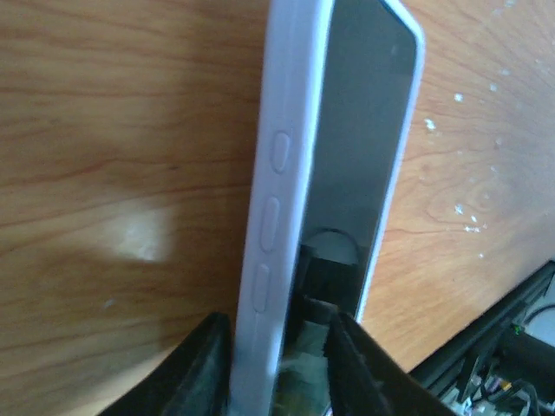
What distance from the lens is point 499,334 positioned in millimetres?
381

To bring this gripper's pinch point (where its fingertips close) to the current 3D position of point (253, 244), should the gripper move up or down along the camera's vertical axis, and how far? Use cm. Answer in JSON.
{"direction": "up", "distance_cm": 2.7}

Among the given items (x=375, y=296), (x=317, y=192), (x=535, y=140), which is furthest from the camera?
(x=535, y=140)

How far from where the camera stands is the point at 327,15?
60 millimetres

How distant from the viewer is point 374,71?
9.1 cm

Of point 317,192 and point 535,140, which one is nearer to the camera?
point 317,192

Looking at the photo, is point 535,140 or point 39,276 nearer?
point 39,276

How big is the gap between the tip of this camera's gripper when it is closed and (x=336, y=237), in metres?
0.03

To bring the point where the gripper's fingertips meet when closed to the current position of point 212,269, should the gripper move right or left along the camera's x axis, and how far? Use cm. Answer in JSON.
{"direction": "left", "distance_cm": 1.9}

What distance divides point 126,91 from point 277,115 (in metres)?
0.03

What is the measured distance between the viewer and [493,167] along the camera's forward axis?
0.741 ft

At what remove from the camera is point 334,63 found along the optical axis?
0.08m

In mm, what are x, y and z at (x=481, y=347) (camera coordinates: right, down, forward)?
(214, 144, 347)

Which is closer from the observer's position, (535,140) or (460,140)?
(460,140)

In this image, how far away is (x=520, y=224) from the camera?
332 mm

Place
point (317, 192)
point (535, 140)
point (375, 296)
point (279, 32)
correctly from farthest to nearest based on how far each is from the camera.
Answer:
point (535, 140) > point (375, 296) > point (317, 192) > point (279, 32)

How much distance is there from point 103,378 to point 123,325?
15 millimetres

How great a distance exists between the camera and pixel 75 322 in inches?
2.99

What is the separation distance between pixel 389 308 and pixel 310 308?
0.353 feet

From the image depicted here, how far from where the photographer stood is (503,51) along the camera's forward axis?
178 millimetres

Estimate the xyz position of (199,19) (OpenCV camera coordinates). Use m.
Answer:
(-0.016, -0.041, 0.073)

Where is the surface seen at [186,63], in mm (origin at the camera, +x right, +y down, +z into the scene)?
(-19, -32, 74)

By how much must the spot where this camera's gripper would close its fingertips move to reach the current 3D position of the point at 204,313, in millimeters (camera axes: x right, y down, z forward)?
(-22, -4, 5)

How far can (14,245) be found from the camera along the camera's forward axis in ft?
0.21

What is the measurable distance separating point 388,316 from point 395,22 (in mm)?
151

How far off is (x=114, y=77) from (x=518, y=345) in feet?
1.57
